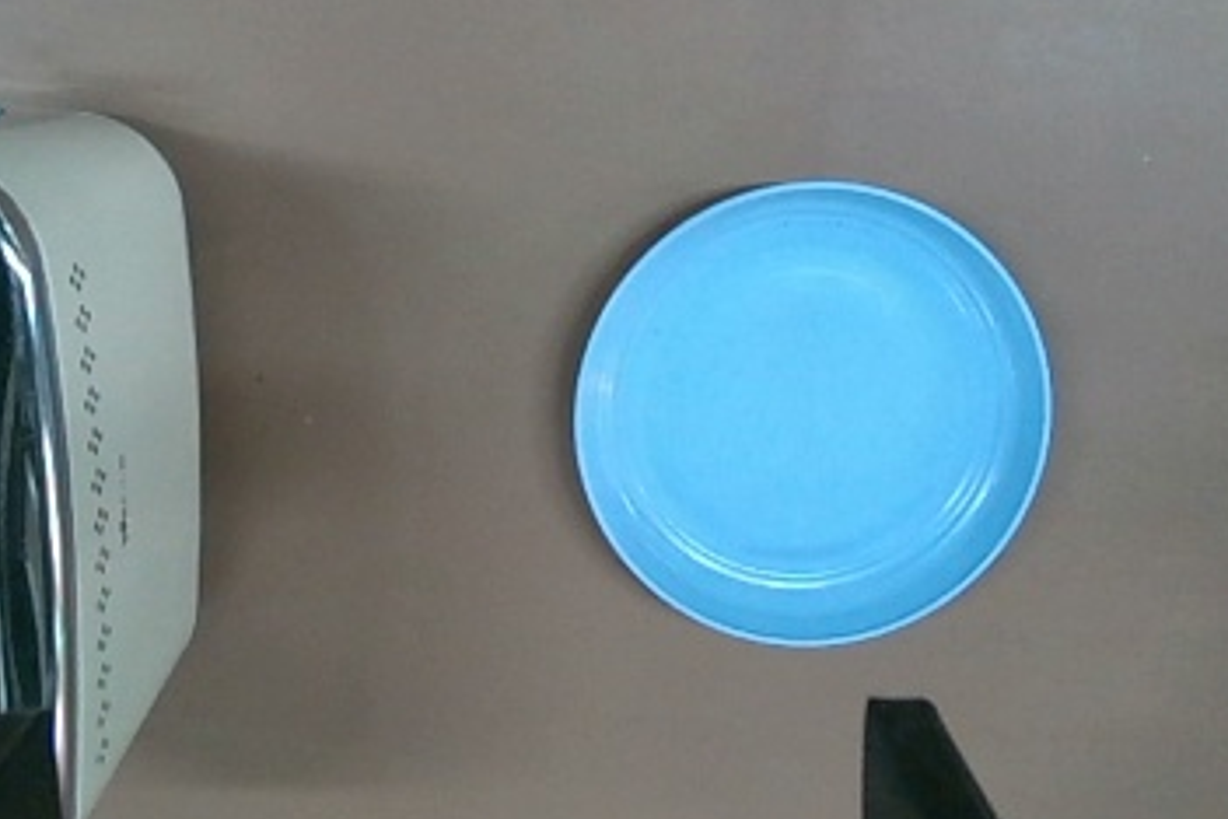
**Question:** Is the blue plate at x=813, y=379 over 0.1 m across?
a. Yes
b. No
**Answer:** a

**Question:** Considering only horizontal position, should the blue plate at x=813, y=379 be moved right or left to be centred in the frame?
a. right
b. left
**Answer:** b

